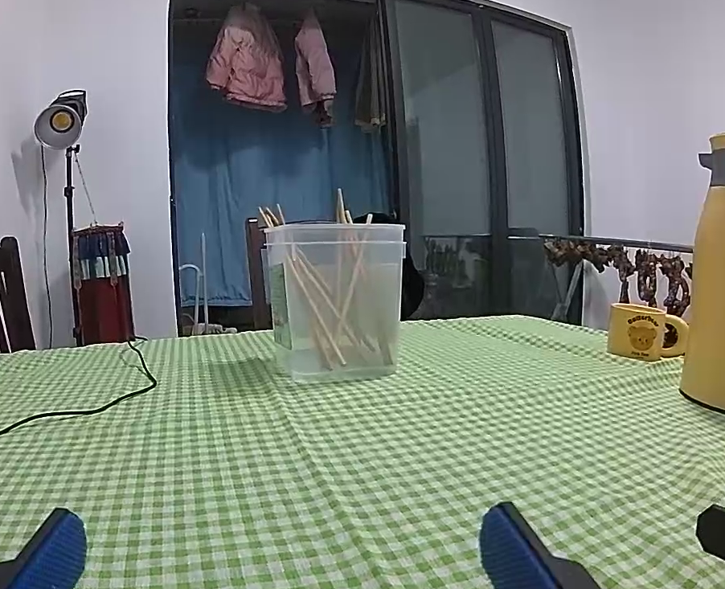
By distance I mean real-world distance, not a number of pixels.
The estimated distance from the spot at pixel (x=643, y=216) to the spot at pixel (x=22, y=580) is 3362 millimeters.
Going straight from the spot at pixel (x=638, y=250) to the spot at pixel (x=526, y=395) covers 2067 millimeters.
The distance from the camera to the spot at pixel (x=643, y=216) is 2788 millimeters.
